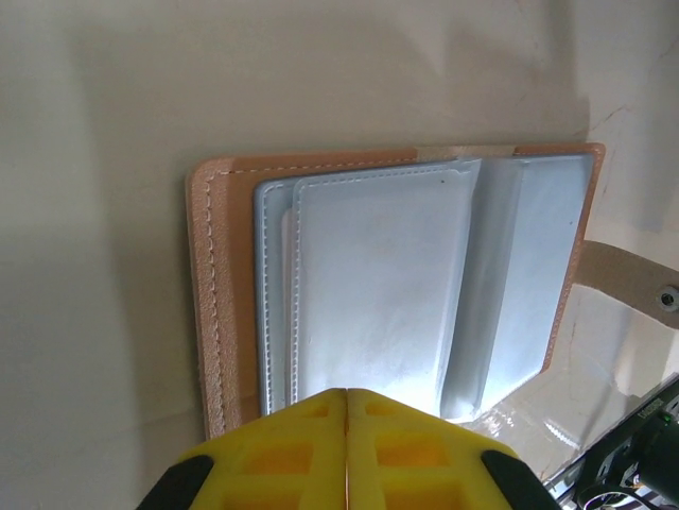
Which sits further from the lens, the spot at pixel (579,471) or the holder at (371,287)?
spot at pixel (579,471)
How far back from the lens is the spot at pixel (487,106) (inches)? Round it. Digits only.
5
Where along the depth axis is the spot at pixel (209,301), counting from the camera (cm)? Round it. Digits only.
9
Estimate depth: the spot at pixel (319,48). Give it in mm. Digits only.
86
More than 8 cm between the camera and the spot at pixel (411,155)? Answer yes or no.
yes
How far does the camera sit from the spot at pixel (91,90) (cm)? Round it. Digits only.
7
